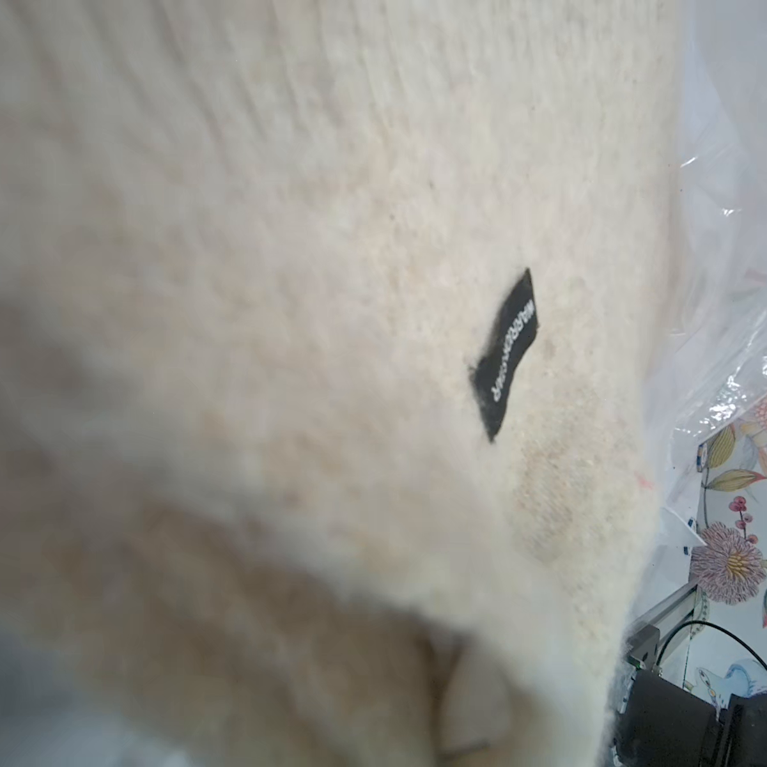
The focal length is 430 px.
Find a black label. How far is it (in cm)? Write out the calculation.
Position in the image: (516, 323)
Edges: (480, 414), (531, 282)
Size in pixels = sqrt((531 - 480)^2 + (414 - 282)^2) = 142 px
True size: about 4.1 cm
Distance from the camera = focal length * true size / size in pixels = 430 * 4.1 / 142 = 12.4 cm
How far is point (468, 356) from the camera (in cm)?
10.5
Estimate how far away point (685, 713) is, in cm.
29.7
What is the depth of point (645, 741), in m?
0.299
